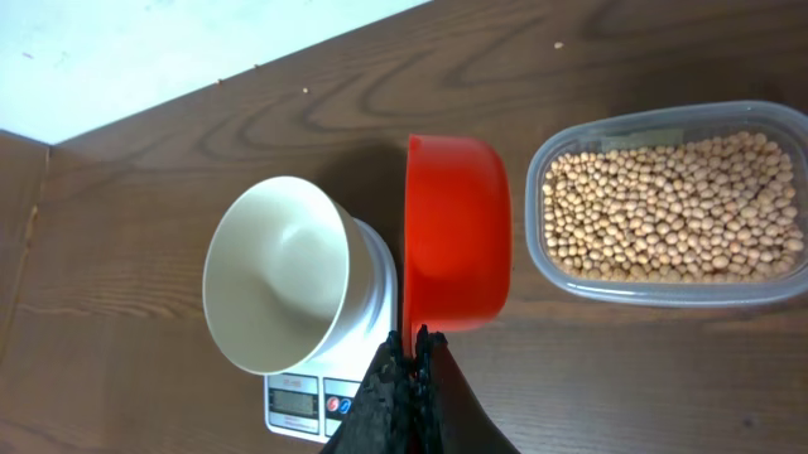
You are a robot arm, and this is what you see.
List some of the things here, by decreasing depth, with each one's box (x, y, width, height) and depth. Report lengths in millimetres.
- white bowl: [203, 177, 171, 198], 420 mm
- white digital kitchen scale: [264, 219, 134, 224], 399 mm
- clear plastic container: [525, 101, 283, 205], 230 mm

